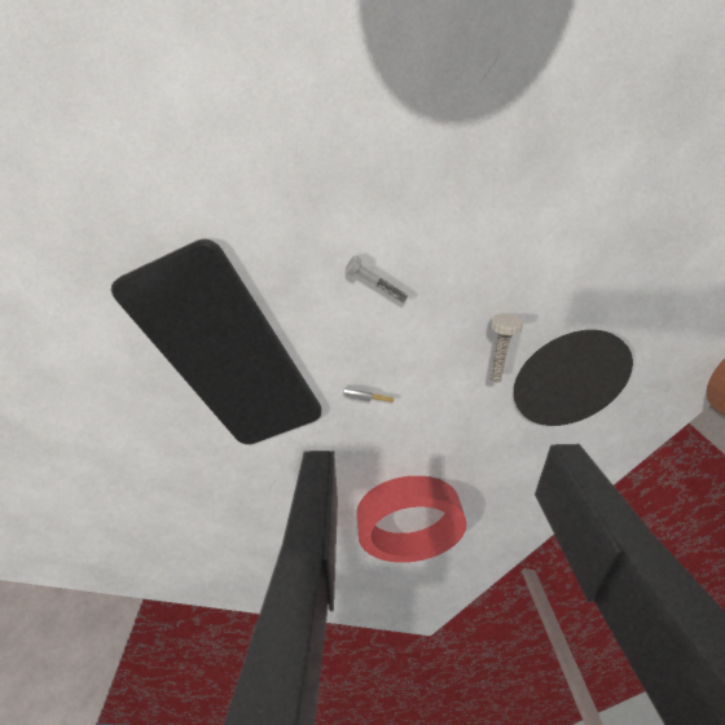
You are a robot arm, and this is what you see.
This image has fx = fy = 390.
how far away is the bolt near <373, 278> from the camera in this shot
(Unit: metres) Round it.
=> 0.23 m
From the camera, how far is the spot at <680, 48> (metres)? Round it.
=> 0.18 m
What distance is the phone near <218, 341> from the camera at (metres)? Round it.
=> 0.24 m
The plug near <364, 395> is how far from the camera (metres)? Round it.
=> 0.28 m
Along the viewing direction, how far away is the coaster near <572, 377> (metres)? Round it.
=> 0.29 m
